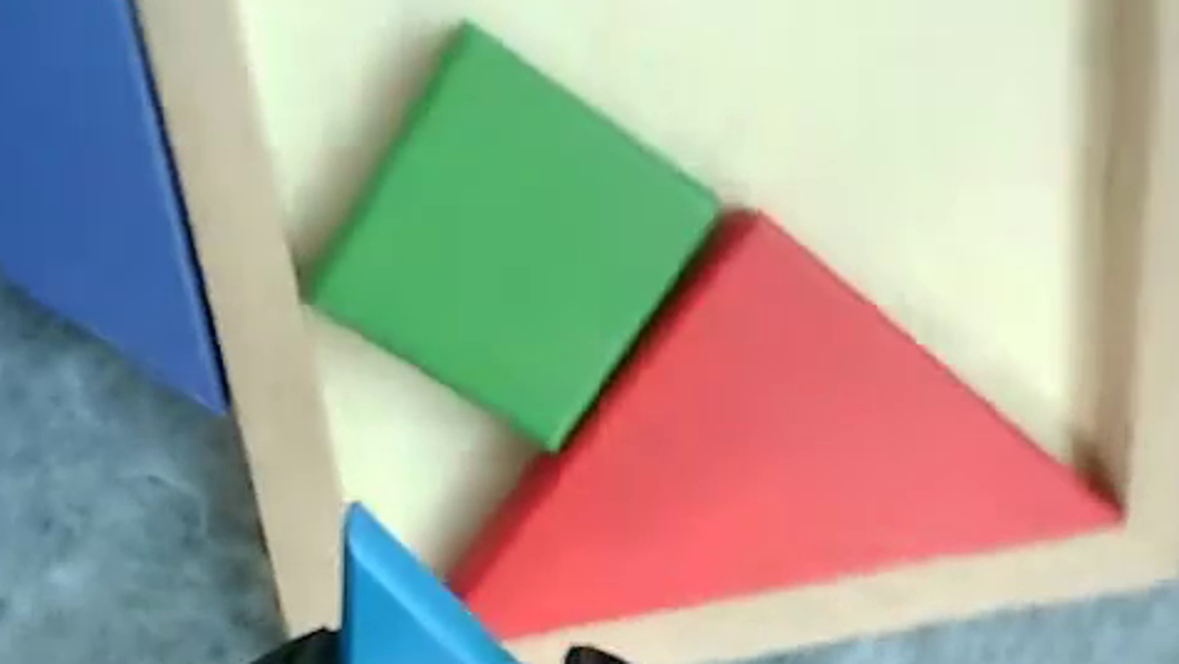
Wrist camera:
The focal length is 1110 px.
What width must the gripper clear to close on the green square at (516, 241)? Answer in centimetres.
3.6
